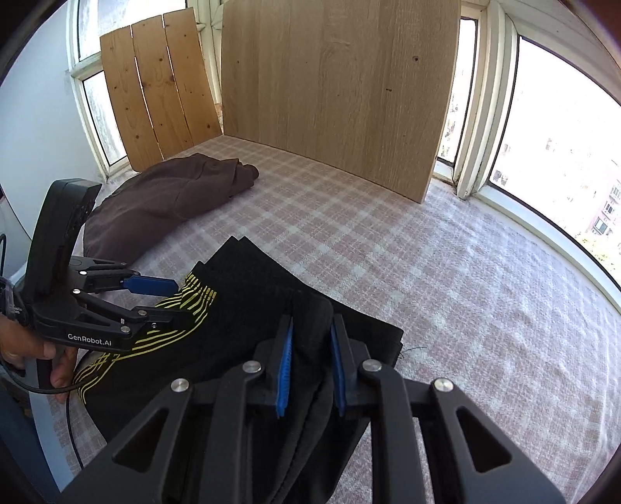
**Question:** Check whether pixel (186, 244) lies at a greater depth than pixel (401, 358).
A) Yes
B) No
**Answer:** A) Yes

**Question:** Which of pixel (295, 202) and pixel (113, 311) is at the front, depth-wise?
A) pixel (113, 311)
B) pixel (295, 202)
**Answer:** A) pixel (113, 311)

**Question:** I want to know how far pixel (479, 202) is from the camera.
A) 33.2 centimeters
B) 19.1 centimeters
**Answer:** A) 33.2 centimeters

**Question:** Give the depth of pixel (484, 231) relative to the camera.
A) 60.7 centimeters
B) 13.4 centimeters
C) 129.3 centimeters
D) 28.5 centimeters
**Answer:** D) 28.5 centimeters

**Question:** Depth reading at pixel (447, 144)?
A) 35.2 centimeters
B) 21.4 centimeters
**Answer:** A) 35.2 centimeters

